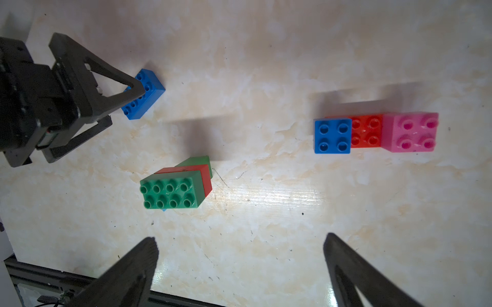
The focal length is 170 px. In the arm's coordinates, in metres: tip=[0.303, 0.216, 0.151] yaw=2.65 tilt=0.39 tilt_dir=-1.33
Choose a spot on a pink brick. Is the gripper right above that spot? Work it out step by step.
Pink brick: pixel (409, 131)
Going straight down, the gripper lands at: (269, 169)
Gap right in the image ~ 0.125 m
Gap up in the image ~ 0.054 m
Image right, in the arm's axes = (cos(yaw), sin(yaw)) = (cos(2.65), sin(2.65)) = (-0.882, 0.472)
Image up, in the arm's axes = (-sin(yaw), cos(yaw)) = (-0.472, -0.882)
Move = gap right * image right + gap up * image up = 0.125 * (-0.882, 0.472) + 0.054 * (-0.472, -0.882) = (-0.136, 0.011) m
Goal = tip + move = (0.303, 0.216) + (-0.136, 0.011) = (0.167, 0.227) m
Length of the move = sqrt((-0.136)**2 + 0.011**2) = 0.136 m
Lined up (within 0.02 m)? 0.136 >= 0.02, so no
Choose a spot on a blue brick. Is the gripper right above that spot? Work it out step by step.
Blue brick: pixel (334, 129)
Going straight down, the gripper lands at: (269, 169)
Gap right in the image ~ 0.064 m
Gap up in the image ~ 0.055 m
Image right, in the arm's axes = (cos(yaw), sin(yaw)) = (cos(2.65), sin(2.65)) = (-0.882, 0.472)
Image up, in the arm's axes = (-sin(yaw), cos(yaw)) = (-0.472, -0.882)
Move = gap right * image right + gap up * image up = 0.064 * (-0.882, 0.472) + 0.055 * (-0.472, -0.882) = (-0.082, -0.018) m
Goal = tip + move = (0.303, 0.216) + (-0.082, -0.018) = (0.221, 0.198) m
Length of the move = sqrt((-0.082)**2 + (-0.018)**2) = 0.084 m
Lined up (within 0.02 m)? 0.084 >= 0.02, so no
